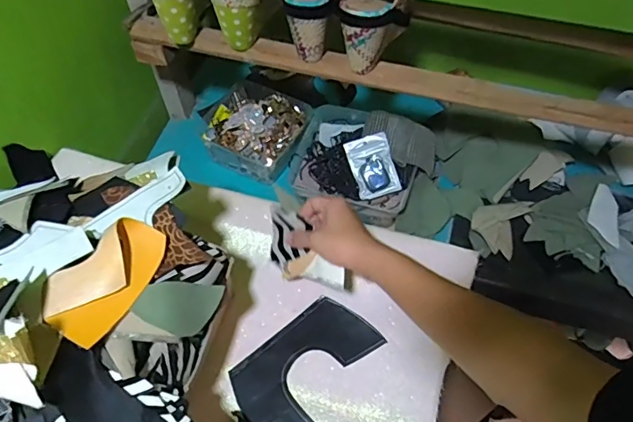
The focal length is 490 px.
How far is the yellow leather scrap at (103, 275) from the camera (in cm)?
42.7
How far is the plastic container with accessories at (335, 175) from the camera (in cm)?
82.3
